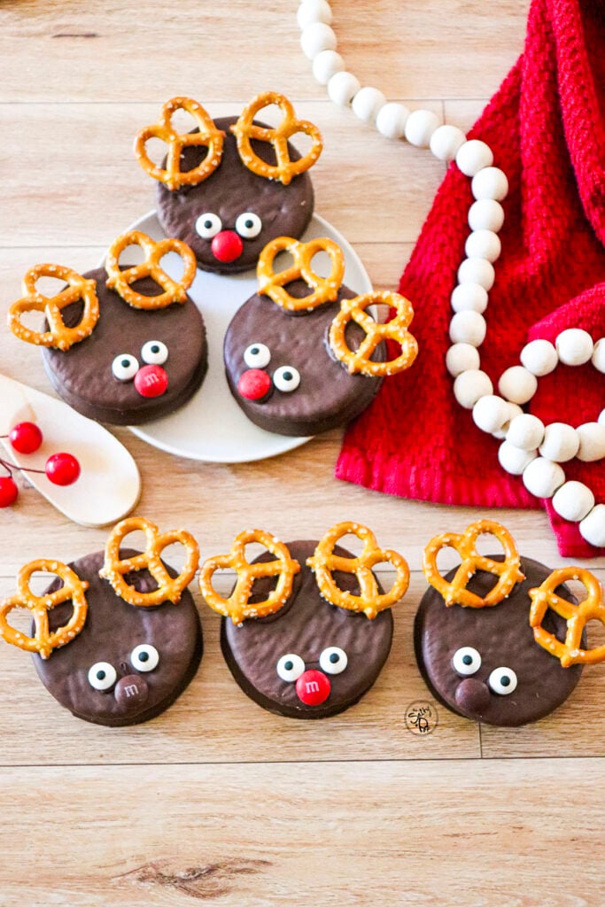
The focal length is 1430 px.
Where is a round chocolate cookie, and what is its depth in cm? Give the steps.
Pixel: (121, 650)
Edge pixels: (62, 705), (187, 591)
Span in pixels = sqrt((187 - 62)^2 + (705 - 591)^2) = 169 px
Physical span: about 6.6 cm
Distance from the camera = focal length * physical span / span in pixels = 1430 * 6.6 / 169 = 55.8 cm
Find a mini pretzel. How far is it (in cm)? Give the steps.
Pixel: (360, 569)
Edge pixels: (318, 544), (399, 599)
Span in pixels = sqrt((399 - 318)^2 + (599 - 544)^2) = 98 px
Physical span: about 3.8 cm
Distance from the camera = focal length * physical span / span in pixels = 1430 * 3.8 / 98 = 55.4 cm
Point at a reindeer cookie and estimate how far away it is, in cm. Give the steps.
Pixel: (306, 619)
Edge pixels: (252, 697), (368, 529)
Span in pixels = sqrt((368 - 252)^2 + (697 - 529)^2) = 204 px
Physical span: about 8.0 cm
Distance from the camera = focal length * physical span / span in pixels = 1430 * 8.0 / 204 = 56.1 cm
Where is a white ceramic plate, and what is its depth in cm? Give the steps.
Pixel: (213, 399)
Edge pixels: (195, 458), (313, 215)
Span in pixels = sqrt((313 - 195)^2 + (458 - 215)^2) = 270 px
Physical span: about 11.3 cm
Distance from the camera = focal length * physical span / span in pixels = 1430 * 11.3 / 270 = 59.8 cm
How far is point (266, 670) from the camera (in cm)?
55.7
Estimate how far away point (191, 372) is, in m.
0.584
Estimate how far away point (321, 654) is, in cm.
55.6
